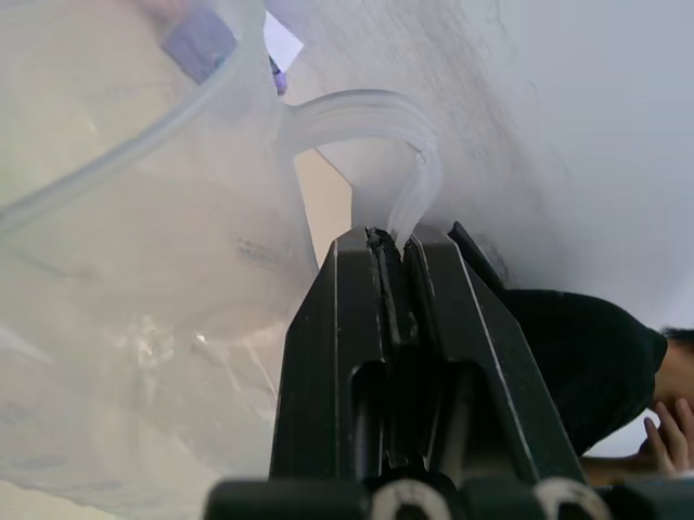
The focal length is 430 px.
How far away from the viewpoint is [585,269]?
33.19 inches

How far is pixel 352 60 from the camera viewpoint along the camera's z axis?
524mm

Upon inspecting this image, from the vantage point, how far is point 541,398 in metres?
0.064

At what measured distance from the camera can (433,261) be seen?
0.069 metres

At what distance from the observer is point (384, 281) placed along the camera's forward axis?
70mm

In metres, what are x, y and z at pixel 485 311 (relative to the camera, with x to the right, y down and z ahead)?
(0.021, 0.008, 0.063)

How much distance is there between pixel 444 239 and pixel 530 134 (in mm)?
620

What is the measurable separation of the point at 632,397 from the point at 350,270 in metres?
0.958

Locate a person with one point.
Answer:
(585, 369)

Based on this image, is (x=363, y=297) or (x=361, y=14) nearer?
(x=363, y=297)

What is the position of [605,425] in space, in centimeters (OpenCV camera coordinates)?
(51.1, 33.2, 82.6)

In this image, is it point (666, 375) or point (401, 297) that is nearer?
point (401, 297)

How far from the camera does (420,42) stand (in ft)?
1.689

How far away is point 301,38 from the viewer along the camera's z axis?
0.501 meters

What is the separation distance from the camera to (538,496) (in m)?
0.055

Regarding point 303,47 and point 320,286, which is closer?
point 320,286

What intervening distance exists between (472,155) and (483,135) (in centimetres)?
3.5
